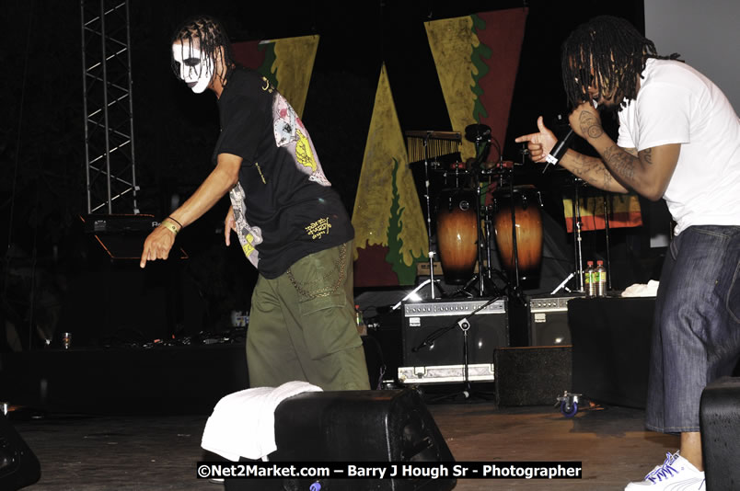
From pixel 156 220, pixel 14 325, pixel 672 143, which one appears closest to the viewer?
pixel 672 143

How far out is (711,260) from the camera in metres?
2.50

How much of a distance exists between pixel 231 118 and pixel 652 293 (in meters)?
2.67

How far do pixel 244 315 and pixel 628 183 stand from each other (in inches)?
273

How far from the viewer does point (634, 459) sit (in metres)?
3.62

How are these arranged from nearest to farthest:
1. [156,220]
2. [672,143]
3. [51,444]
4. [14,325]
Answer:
[672,143] → [51,444] → [156,220] → [14,325]

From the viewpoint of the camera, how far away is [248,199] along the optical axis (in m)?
3.06

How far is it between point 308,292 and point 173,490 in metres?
1.20

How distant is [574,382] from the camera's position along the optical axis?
5.10 meters

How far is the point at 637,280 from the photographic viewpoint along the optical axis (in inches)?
329

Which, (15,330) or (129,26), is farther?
(15,330)

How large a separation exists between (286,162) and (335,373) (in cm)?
81

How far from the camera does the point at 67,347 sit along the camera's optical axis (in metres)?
7.26

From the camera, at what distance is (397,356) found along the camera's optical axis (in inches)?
309

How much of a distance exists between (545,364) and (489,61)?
3891 millimetres

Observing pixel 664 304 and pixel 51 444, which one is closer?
pixel 664 304

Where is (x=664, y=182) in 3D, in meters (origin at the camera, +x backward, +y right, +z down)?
(-2.55, 0.94, -0.20)

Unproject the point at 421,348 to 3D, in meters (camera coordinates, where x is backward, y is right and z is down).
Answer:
(-6.91, 0.44, 0.89)

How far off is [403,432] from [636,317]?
251 centimetres

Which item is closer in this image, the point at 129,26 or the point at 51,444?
the point at 51,444

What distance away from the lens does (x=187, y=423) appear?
6.13 metres

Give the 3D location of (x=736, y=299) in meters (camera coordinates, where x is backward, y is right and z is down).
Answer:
(-2.51, 1.15, 0.17)

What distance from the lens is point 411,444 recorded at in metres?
2.26
